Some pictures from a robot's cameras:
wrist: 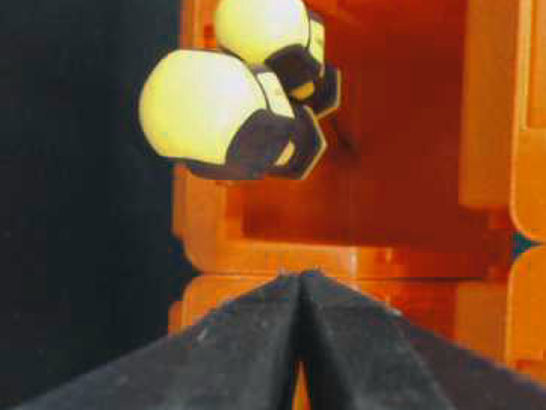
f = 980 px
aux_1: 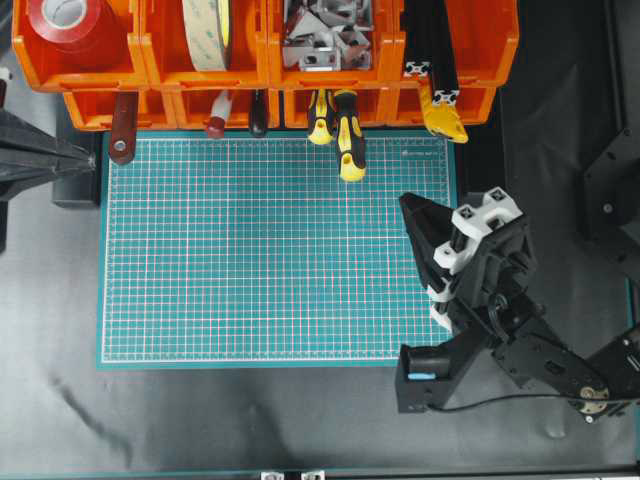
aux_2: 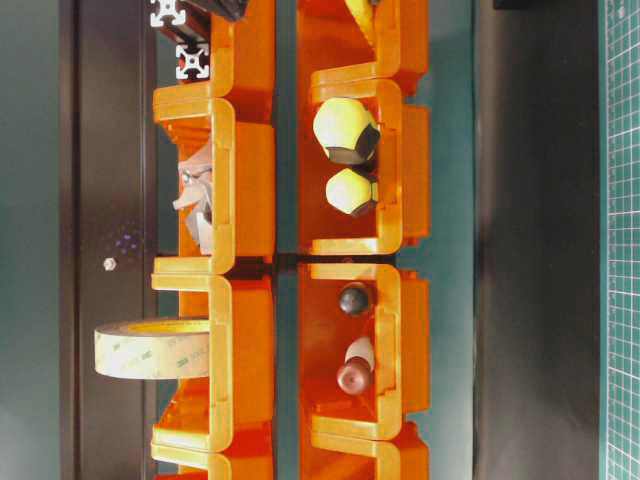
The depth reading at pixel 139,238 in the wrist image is 503 mm.
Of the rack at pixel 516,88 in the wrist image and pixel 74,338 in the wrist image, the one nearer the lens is the rack at pixel 516,88 in the wrist image.
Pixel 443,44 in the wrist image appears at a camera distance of 392 mm.
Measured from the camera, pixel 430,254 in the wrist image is 335 mm away.
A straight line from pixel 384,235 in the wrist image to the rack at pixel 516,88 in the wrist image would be 174 mm long.
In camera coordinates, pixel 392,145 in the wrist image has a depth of 421 mm.
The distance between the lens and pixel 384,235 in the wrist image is 420 mm.
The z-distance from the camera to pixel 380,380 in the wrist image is 97 mm.
